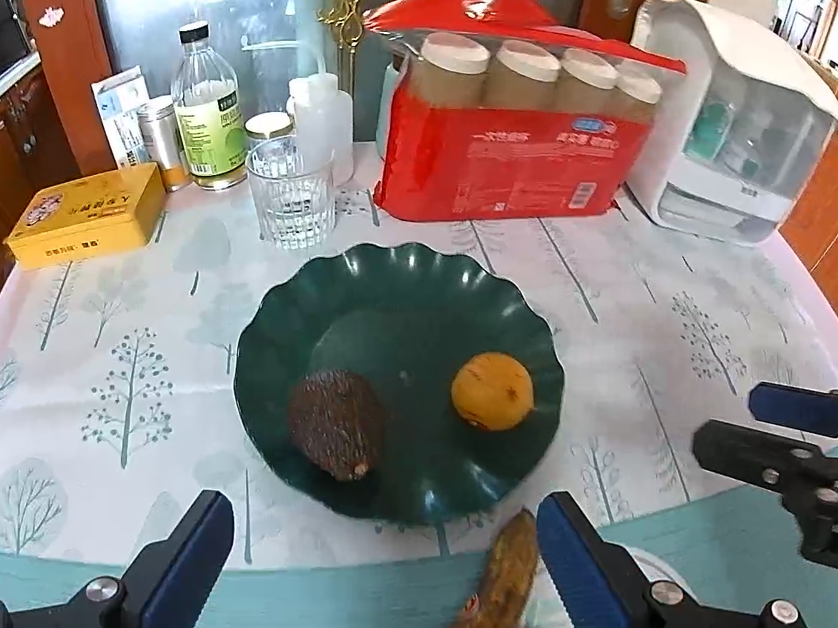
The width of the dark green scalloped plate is 24 centimetres.
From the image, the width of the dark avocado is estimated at 6 centimetres.
